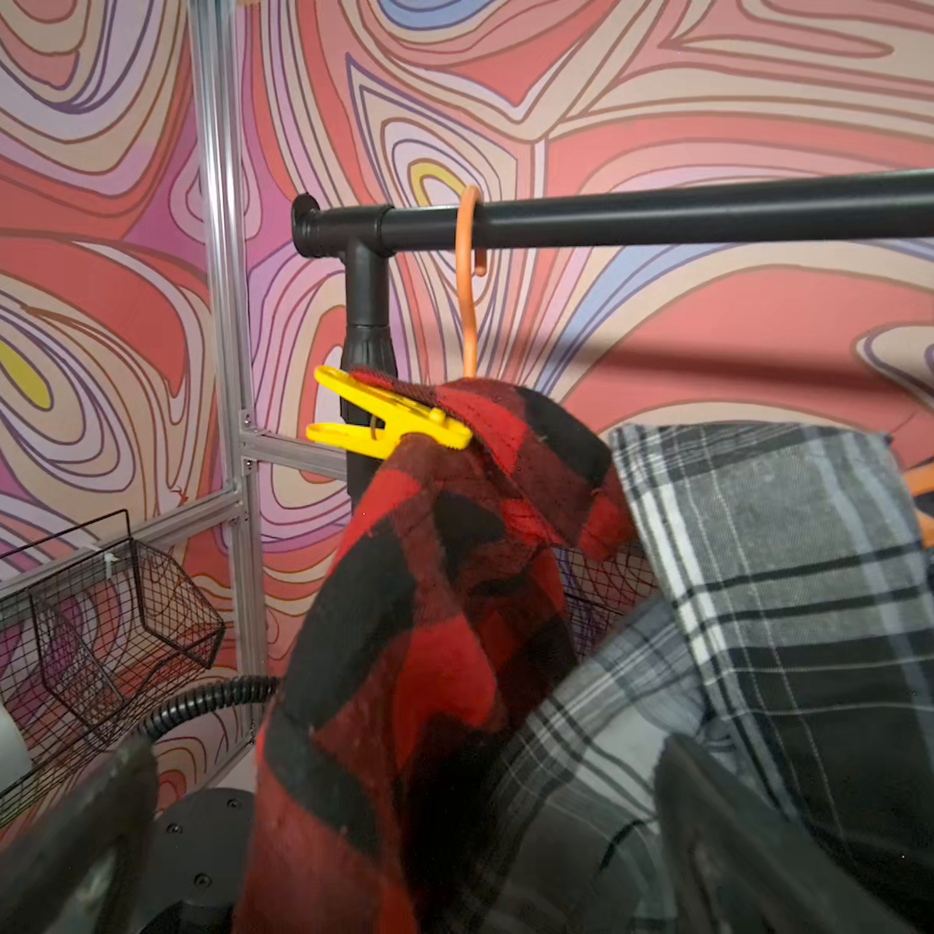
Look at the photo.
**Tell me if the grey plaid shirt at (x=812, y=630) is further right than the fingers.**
yes

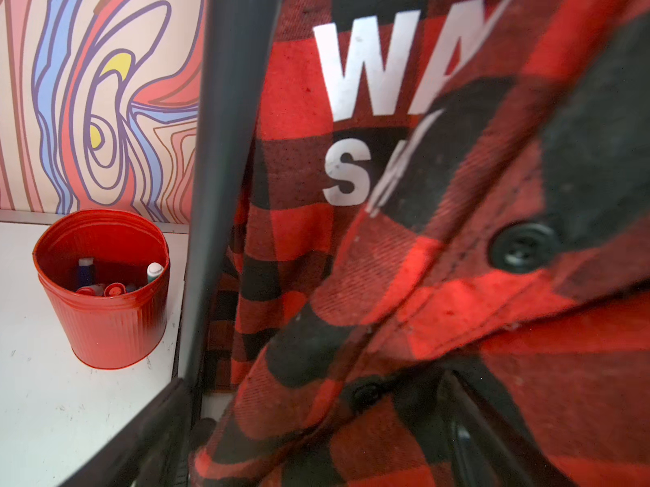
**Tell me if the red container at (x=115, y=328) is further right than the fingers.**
no

